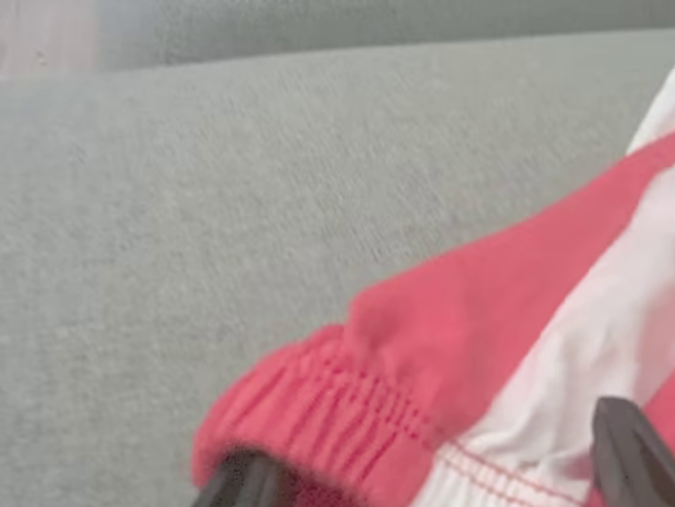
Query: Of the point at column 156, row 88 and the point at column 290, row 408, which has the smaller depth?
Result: Pretty sure it's the point at column 290, row 408.
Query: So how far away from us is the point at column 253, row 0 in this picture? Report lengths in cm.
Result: Maybe 48.4 cm.
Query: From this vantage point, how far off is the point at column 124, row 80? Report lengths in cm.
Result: Around 32.8 cm.
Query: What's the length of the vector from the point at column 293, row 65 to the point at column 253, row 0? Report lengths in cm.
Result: Around 16.9 cm, point to point.
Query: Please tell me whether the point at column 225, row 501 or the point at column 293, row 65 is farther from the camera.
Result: The point at column 293, row 65, by depth.
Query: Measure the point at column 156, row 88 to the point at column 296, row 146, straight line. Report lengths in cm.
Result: I'd say 7.8 cm.
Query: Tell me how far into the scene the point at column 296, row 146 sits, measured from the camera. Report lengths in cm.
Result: Its depth is about 27.2 cm.
